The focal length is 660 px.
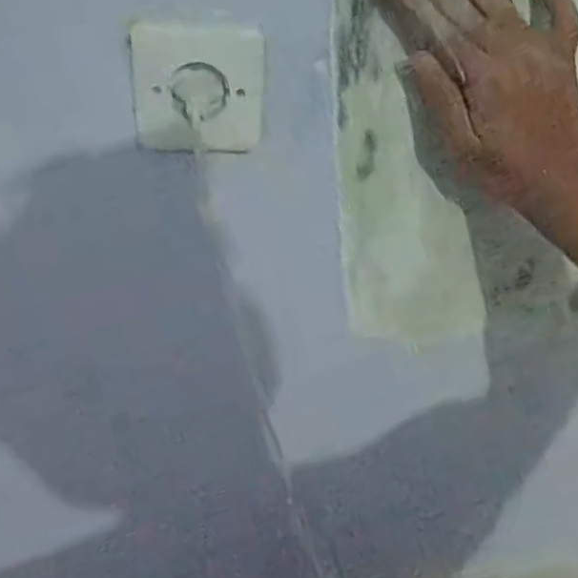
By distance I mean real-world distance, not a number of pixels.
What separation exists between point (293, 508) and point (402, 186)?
0.365 meters

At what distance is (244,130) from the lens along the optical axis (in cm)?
43.1

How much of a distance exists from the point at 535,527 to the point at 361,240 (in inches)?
21.56

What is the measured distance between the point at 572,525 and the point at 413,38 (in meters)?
0.688

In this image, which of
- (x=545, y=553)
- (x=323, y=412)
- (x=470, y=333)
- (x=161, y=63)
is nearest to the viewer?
(x=161, y=63)

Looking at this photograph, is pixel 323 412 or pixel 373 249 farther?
pixel 323 412

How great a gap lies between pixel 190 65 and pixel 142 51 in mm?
29

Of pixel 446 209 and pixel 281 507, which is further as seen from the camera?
pixel 281 507

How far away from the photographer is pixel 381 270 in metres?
0.522

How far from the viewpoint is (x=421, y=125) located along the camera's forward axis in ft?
1.455

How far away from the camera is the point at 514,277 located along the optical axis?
21.75 inches

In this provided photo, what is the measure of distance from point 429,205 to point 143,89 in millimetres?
222

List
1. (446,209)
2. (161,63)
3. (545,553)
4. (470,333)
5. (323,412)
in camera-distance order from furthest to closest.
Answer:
(545,553)
(323,412)
(470,333)
(446,209)
(161,63)

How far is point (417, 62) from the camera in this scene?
1.344 feet

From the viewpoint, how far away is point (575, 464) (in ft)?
2.787

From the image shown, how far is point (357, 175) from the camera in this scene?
468 mm

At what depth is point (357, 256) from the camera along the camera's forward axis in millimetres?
509

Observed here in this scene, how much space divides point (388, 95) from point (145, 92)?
160 mm

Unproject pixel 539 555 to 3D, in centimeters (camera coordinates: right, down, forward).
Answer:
(31.2, 33.1, 83.9)

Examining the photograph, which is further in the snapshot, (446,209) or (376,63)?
(446,209)

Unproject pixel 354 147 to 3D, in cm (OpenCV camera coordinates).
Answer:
(4.6, -9.9, 45.7)

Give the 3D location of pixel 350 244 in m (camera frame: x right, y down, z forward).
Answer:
(0.047, -0.034, 0.502)

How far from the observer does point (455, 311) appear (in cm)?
56.3
